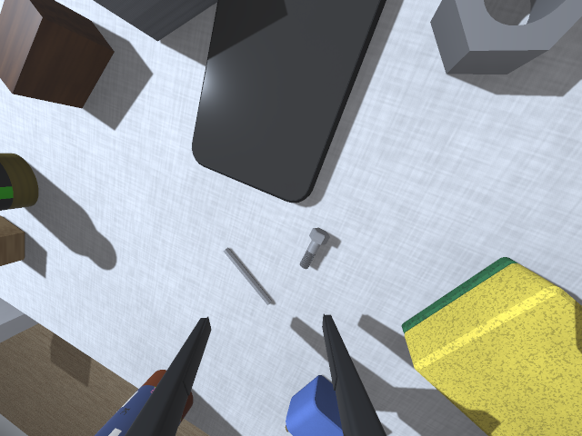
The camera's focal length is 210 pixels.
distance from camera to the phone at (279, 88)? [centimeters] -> 10.5 cm
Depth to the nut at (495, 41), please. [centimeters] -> 7.2 cm
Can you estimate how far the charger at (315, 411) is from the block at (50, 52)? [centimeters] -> 25.2 cm
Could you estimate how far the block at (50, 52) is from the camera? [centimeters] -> 11.5 cm
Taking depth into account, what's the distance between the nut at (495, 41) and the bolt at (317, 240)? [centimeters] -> 10.1 cm
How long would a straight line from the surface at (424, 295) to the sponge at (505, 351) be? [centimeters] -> 3.6 cm
